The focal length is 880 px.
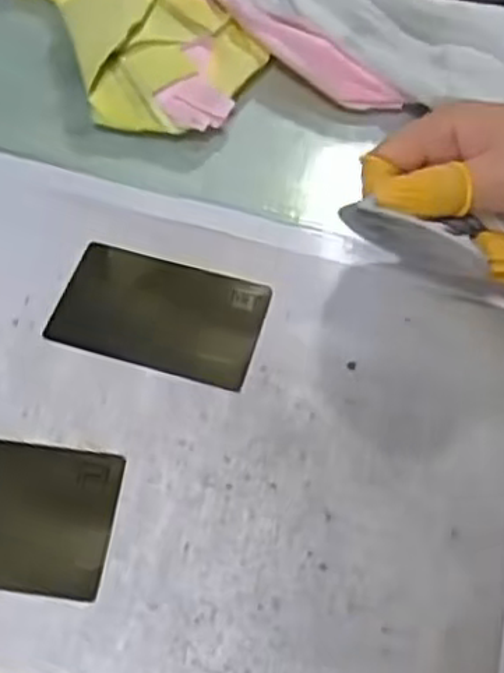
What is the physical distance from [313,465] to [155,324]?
0.090m

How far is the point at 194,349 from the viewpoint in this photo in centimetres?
36.6

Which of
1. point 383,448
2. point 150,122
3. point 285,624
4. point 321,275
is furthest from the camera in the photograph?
point 150,122

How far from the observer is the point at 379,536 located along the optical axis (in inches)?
12.76

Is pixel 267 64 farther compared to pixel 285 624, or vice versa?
pixel 267 64

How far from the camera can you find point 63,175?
0.413m

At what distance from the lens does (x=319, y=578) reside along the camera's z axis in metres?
0.317

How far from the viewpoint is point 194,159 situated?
0.427 metres

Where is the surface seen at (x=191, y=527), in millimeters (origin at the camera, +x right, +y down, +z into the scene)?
(-21, 67, 324)

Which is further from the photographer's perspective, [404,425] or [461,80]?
[461,80]

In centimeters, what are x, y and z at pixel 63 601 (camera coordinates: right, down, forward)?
(-6.4, 8.8, 30.9)

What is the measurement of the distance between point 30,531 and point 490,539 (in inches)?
6.38

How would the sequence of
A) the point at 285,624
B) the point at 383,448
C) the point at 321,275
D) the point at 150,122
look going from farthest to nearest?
the point at 150,122 → the point at 321,275 → the point at 383,448 → the point at 285,624

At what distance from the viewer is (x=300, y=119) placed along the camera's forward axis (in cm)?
45.1

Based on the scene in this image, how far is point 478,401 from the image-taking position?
353mm

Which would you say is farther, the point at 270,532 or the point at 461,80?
the point at 461,80

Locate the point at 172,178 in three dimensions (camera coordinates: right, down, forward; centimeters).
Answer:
(-3.8, -7.7, 42.0)

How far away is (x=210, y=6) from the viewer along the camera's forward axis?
1.549 ft

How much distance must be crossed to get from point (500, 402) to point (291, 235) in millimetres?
116

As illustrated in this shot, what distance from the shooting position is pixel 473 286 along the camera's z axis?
378 millimetres

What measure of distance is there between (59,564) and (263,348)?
0.113 m

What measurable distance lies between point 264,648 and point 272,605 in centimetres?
1.4

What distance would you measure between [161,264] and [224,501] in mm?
111
